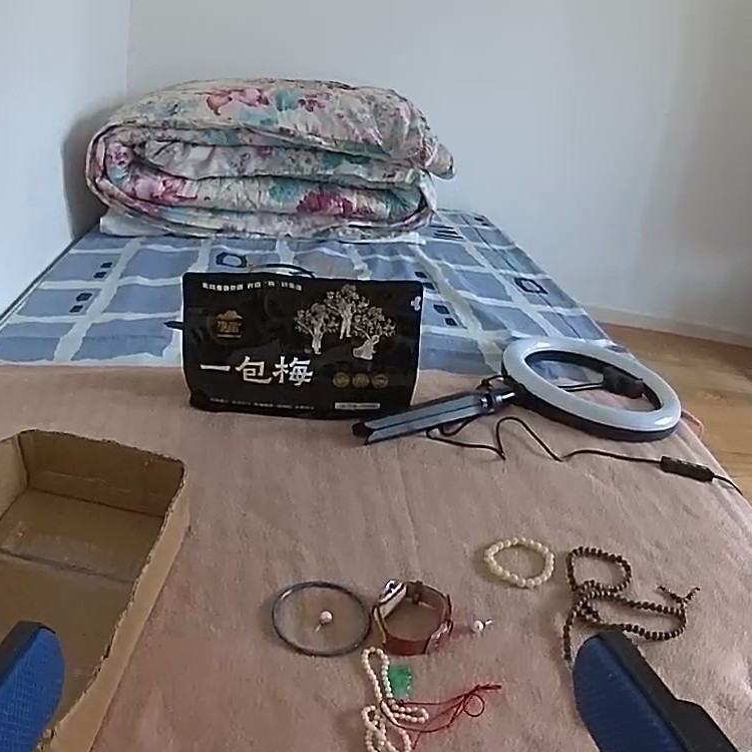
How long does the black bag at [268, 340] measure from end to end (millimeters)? That's around 236 millimeters.
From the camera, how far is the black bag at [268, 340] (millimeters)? The camera is 604 millimeters from the black bag at [268, 340].
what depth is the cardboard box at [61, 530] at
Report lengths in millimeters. It's about 472 millimeters away.
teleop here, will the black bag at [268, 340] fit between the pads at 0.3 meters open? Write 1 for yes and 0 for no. 1
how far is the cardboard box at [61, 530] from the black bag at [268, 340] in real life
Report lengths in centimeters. 27.1 centimeters
